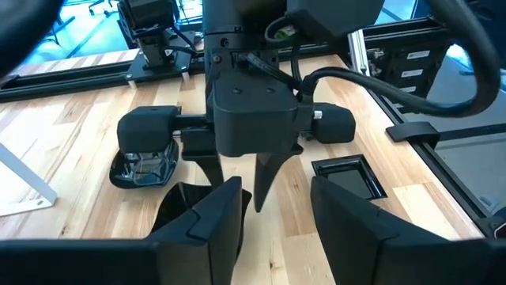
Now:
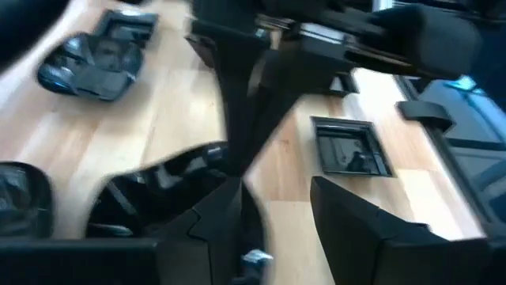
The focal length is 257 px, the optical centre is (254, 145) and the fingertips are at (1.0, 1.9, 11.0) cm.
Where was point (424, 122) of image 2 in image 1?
[413, 140]
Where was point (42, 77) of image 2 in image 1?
[113, 179]
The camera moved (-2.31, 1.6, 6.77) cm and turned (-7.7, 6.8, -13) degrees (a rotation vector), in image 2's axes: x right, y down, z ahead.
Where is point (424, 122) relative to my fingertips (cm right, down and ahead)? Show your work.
Same point in image 1: (413, 140)
Lens distortion: small
Corrected for the turn = (413, 140) rotated by (7.7, -6.8, 13) degrees = (375, 137)
Parallax in x = 375 - 424 = -49 px
Pixels from centre = 375 - 254 = 121 px
Depth = (focal length · move right - pixels from centre · move ahead) / parallax = (257 · (-2.31) - 121 · 6.77) / (-49) = (-593.67 - 819.17) / (-49) = -1412.84 / (-49) = 28.8 cm
Right of the camera ≈ 19.3 cm
Down from the camera ≈ -2.6 cm
Offset = (right, down, depth) - fingertips = (19.3, -2.6, 28.8) - (1.0, 1.9, 11.0) = (18.3, -4.5, 17.8) cm
Between the fingers? no
